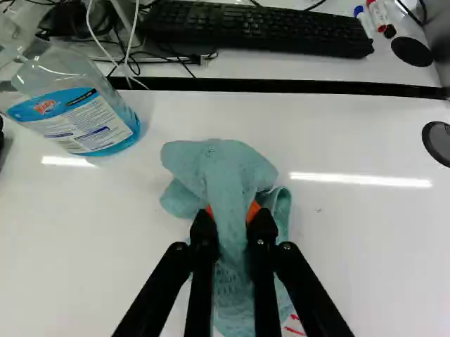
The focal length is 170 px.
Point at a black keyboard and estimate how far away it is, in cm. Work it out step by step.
Pixel: (218, 24)
Opposite edges: (145, 18), (367, 37)
Size in pixels = √((367 − 145)² + (37 − 18)²) = 223 px
Physical size ≈ 43.3 cm
Depth = focal length × physical size ÷ size in pixels = 170 × 43.3 ÷ 223 = 33.0 cm
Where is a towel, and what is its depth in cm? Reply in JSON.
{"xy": [219, 173], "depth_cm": 12.7}
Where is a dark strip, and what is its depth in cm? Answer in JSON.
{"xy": [157, 83], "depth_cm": 32.4}
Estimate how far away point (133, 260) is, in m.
0.22
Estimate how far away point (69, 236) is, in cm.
23.2
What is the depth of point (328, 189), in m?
0.25
